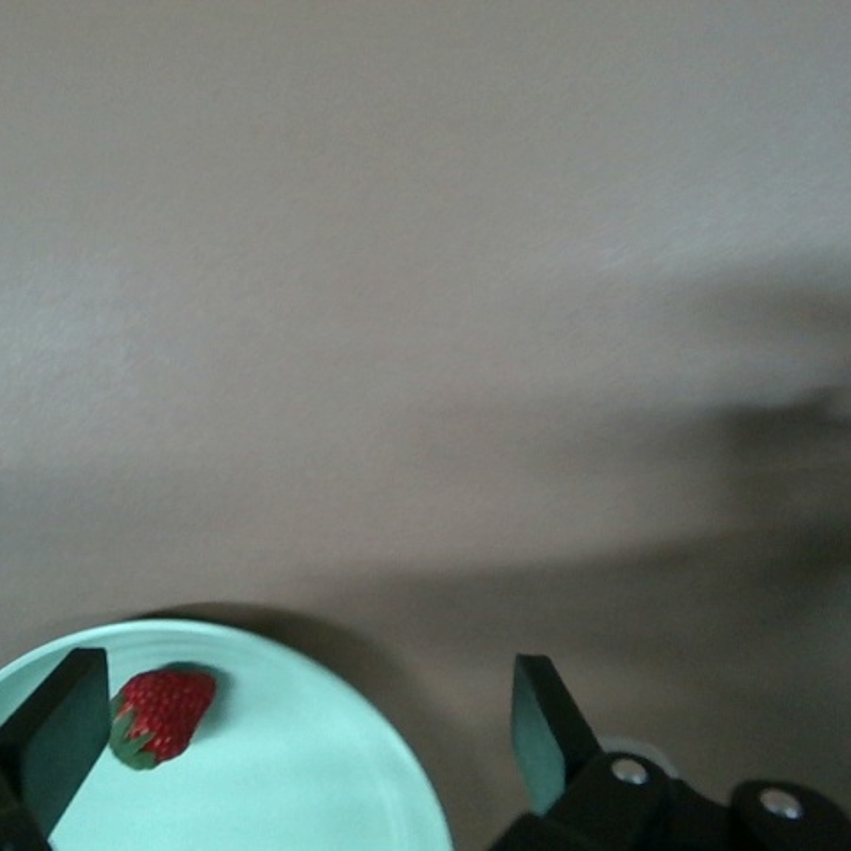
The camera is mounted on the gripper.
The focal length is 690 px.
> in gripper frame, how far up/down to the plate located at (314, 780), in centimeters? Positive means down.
7
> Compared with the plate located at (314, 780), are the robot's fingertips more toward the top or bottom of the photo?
top
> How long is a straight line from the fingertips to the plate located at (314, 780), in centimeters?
11
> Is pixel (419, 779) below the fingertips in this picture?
yes
